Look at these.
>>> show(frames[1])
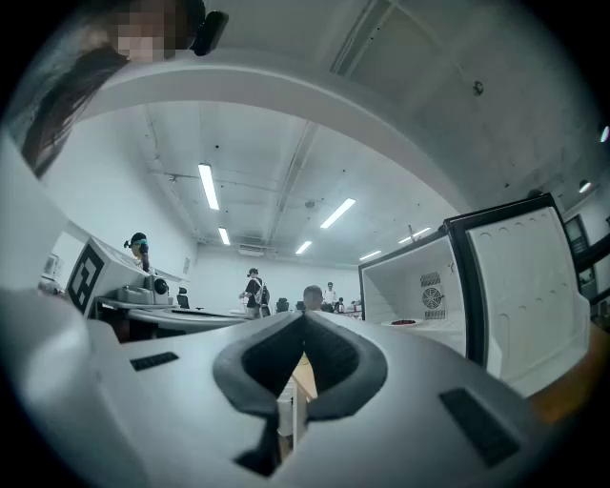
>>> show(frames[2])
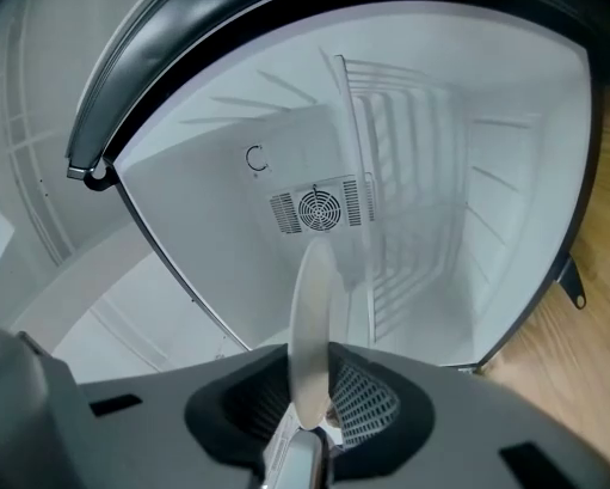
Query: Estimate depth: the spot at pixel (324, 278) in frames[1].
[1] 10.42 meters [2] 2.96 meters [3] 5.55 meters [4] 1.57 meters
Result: 3
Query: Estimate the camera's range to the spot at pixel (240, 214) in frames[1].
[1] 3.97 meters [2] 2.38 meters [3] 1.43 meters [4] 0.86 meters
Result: 1
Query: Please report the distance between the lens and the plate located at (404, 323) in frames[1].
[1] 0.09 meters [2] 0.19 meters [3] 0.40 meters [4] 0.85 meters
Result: 3
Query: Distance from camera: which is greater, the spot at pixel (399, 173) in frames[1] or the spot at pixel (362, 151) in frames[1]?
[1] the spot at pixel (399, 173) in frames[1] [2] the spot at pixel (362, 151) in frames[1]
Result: 1
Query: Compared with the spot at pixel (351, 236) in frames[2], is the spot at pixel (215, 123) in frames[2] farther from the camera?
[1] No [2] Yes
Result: 1
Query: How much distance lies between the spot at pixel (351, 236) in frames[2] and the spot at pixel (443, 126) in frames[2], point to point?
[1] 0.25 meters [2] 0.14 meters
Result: 1
